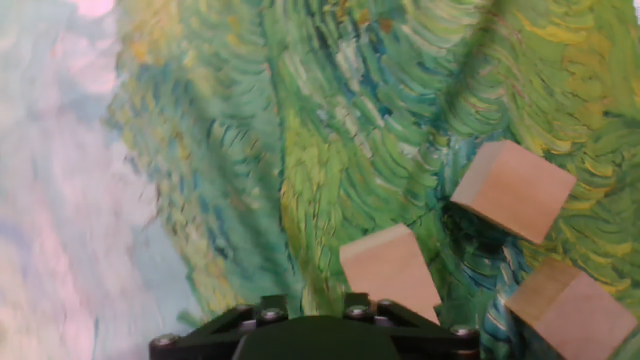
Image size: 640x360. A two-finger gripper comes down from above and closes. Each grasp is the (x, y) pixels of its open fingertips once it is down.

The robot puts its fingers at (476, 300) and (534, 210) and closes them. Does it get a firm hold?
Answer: No

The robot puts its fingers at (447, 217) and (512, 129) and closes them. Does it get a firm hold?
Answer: Yes

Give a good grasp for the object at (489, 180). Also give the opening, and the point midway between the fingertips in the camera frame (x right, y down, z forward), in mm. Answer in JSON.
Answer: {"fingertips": [[484, 233], [539, 152]], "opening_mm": 79, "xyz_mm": [155, 14, 371]}

